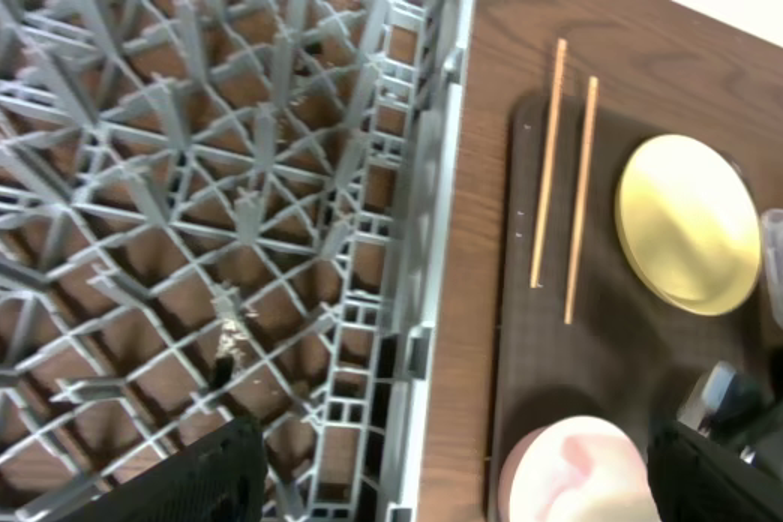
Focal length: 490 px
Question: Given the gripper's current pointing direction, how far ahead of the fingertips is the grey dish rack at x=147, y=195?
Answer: 17.9 centimetres

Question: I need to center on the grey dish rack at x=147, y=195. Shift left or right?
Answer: Left

